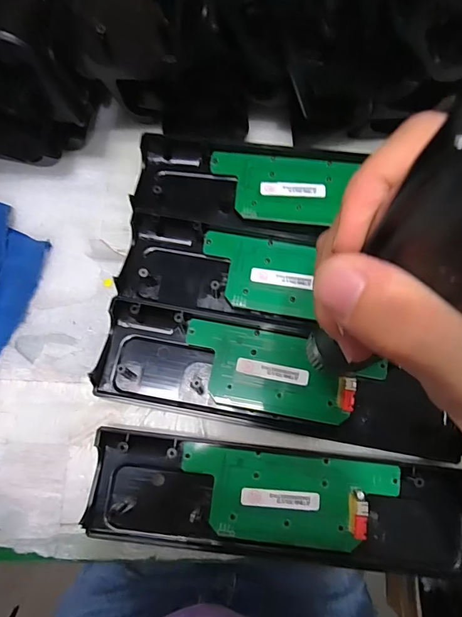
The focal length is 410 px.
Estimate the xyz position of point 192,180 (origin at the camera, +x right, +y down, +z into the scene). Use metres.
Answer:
(-0.030, -0.099, 0.334)

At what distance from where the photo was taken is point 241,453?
26.0 cm

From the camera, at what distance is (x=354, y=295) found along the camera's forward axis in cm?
10.7

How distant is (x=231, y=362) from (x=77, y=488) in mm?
130

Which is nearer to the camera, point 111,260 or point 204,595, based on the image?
point 111,260

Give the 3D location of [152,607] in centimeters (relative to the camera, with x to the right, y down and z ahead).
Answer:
(-7.4, 28.4, 37.8)

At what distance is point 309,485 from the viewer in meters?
0.255

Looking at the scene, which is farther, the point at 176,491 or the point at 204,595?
the point at 204,595

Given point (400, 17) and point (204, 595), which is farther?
point (204, 595)

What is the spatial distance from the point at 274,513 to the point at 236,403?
0.072 m

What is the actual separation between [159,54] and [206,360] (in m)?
0.214

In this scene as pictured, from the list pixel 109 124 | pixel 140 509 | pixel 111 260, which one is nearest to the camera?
pixel 140 509

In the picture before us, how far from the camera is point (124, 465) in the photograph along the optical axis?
0.267 meters

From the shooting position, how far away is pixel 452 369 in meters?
0.099

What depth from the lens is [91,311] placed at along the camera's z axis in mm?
306

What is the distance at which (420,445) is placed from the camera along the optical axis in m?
0.270

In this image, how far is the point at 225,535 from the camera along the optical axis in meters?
0.248

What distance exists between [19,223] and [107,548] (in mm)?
239

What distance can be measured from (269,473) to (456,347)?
0.189 m

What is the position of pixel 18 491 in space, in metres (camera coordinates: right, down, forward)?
(-0.136, 0.118, 0.264)

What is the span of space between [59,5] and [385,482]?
0.368 meters

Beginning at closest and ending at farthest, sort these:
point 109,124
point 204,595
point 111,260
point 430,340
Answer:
point 430,340 < point 111,260 < point 109,124 < point 204,595

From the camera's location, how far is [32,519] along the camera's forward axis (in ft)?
0.861
